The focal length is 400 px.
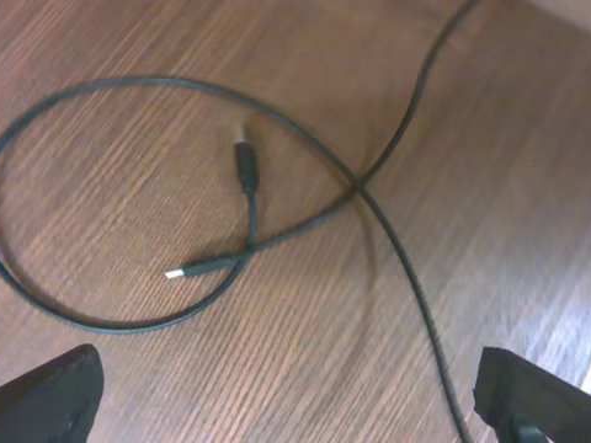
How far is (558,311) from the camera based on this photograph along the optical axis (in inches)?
7.37

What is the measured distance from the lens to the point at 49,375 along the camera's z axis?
0.244 feet

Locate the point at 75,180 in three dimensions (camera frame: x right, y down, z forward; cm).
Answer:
(-10.7, -2.0, 19.3)

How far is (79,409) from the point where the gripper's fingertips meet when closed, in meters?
0.05

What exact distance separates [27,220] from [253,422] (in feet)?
0.46

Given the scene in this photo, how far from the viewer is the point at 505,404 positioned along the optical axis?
84 mm

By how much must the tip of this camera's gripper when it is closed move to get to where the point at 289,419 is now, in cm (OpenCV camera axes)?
(-0.2, 5.2, 7.9)

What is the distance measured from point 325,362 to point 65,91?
0.19m

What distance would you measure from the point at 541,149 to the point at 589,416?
176 millimetres

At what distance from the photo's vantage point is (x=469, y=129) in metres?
0.20

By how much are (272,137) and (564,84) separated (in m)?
0.16

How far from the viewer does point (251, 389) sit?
17.6 cm

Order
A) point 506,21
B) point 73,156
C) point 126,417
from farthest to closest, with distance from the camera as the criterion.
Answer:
point 506,21 → point 73,156 → point 126,417

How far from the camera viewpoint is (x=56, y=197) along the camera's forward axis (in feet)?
0.63

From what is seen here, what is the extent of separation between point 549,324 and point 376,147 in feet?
0.39

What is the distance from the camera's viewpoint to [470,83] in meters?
0.21

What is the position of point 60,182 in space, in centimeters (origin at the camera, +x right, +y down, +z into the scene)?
(-11.4, -1.9, 19.2)

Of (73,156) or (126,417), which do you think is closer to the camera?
(126,417)

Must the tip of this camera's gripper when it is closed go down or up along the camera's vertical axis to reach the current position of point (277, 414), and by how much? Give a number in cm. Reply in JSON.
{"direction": "down", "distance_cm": 5.0}

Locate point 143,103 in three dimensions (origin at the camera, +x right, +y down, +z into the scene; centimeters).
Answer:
(-7.7, -6.0, 20.2)

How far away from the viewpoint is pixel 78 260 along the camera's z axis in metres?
0.18

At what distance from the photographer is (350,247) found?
0.19 meters

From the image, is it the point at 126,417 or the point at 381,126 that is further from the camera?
the point at 381,126

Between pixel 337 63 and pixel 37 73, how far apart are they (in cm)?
15.6

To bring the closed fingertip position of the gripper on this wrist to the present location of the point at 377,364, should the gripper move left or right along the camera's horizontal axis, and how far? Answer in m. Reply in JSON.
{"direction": "right", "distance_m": 0.037}

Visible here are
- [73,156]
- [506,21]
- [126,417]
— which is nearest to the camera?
[126,417]
